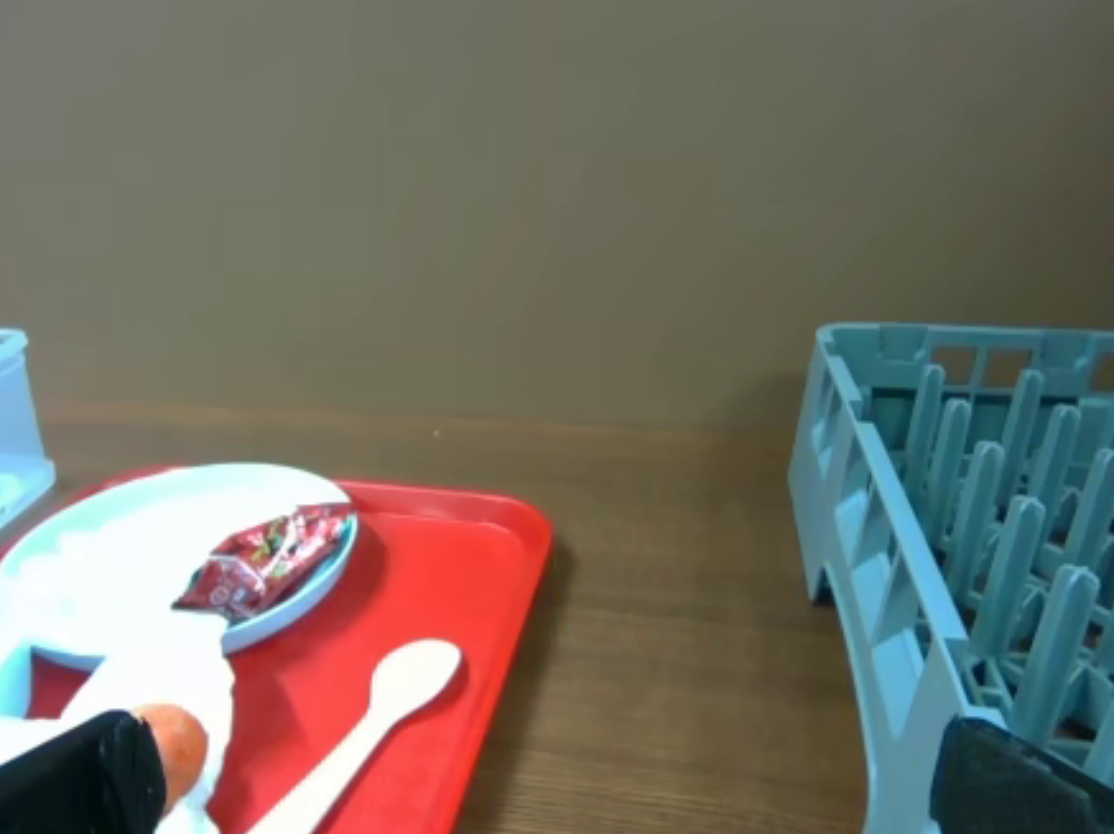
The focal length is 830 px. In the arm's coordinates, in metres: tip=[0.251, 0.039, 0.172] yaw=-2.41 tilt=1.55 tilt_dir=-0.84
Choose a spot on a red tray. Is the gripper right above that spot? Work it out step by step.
Red tray: at (503, 582)
Where the gripper would land: below the image
Offset right in the image: about -0.024 m
Offset up in the image: about 0.293 m
Image right, in the arm's axes = (cos(yaw), sin(yaw)) = (cos(-2.41), sin(-2.41)) = (-0.744, -0.668)
Image up, in the arm's axes = (-sin(yaw), cos(yaw)) = (0.668, -0.744)
Move = offset right * image right + offset up * image up = -0.024 * (-0.744, -0.668) + 0.293 * (0.668, -0.744) = (0.214, -0.202) m
Target = tip + move = (0.251, 0.039) + (0.214, -0.202) = (0.465, -0.163) m
Distance to move = sqrt(0.214^2 + (-0.202)^2) = 0.294 m
Lined up (within 0.02 m)? 0.294 >= 0.02, so no
